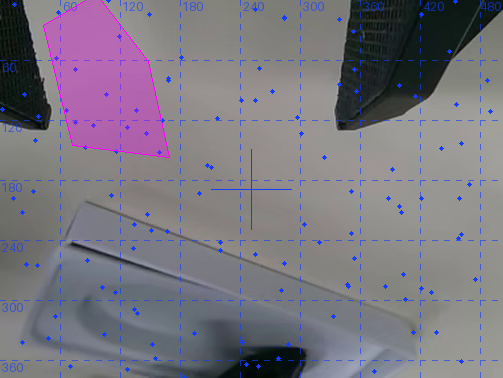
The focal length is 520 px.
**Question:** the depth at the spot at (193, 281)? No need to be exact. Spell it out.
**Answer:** nine inches

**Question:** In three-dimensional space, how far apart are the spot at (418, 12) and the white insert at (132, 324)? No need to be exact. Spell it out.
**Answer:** nine inches

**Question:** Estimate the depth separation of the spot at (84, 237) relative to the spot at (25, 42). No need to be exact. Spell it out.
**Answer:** five inches

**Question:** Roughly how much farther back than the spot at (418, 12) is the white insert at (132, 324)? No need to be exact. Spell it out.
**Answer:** eight inches

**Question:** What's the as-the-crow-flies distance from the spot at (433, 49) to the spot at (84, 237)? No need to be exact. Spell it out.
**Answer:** seven inches

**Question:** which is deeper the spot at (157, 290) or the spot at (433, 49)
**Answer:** the spot at (157, 290)

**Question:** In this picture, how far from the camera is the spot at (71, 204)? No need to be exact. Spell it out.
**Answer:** nine inches

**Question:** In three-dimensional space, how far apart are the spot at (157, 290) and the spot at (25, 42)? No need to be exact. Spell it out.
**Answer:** seven inches

